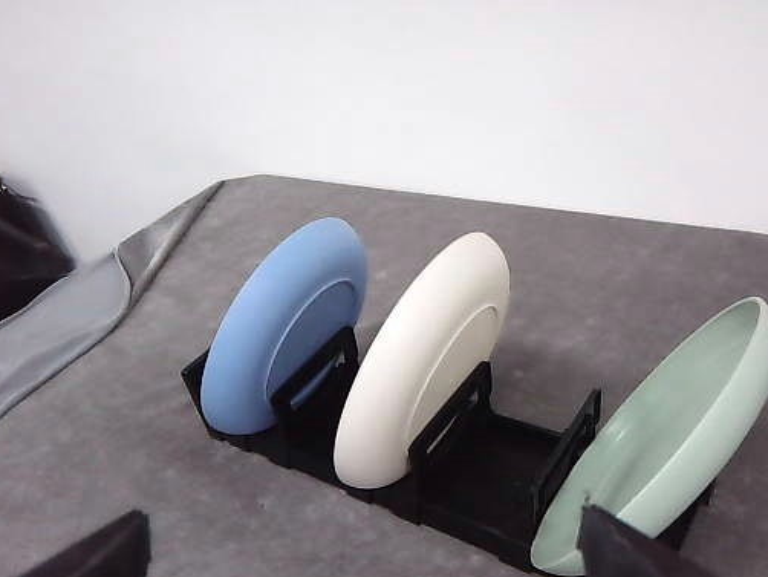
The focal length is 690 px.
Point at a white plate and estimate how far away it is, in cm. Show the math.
Pixel: (427, 358)
Endpoints: (345, 484), (498, 246)
Size in pixels = √((498 − 345)² + (484 − 246)²) = 283 px
Actual size ≈ 19.3 cm
Depth = focal length × actual size ÷ size in pixels = 690 × 19.3 ÷ 283 = 47.1 cm
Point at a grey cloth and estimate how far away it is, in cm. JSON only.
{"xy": [0, 381], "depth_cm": 78.9}
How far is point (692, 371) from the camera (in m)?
0.460
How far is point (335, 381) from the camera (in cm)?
62.5
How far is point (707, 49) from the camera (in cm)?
66.0
